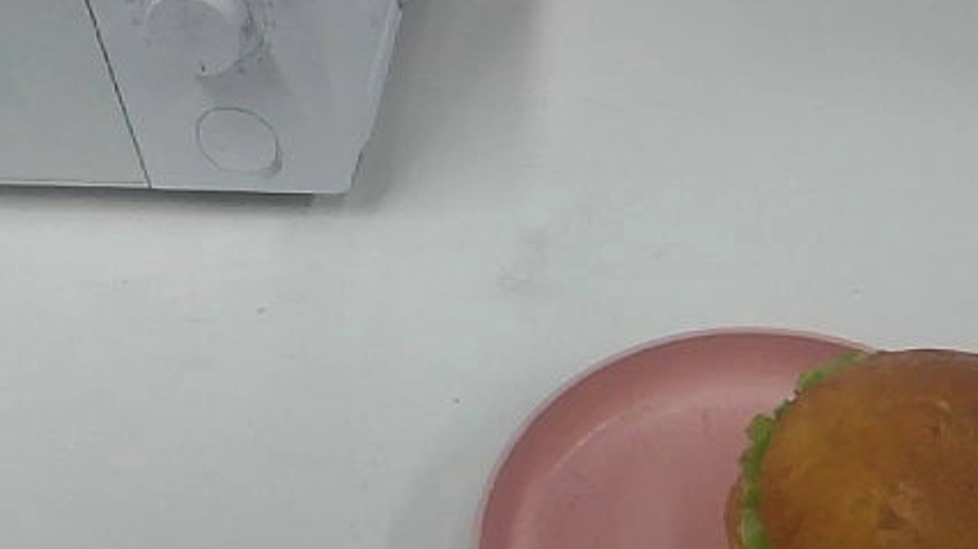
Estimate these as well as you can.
Q1. Would a hand coming straight in from the right edge of the frame pass the round button seen at (237, 138)'s horizontal position before reaching the burger's?
A1. no

Q2. First claim: the round button seen at (237, 138) is closer to the camera than the burger. Second claim: the burger is closer to the camera than the round button seen at (237, 138). Which should be rejected, the first claim or the second claim?
A2. the first claim

Q3. Which side of the burger, right or left in the image, would need padding to protect it from a sideways knock against the round button seen at (237, 138)?
A3. left

Q4. With only the camera's flash as light, would the burger receive more flash light than the round button seen at (237, 138)?
A4. yes

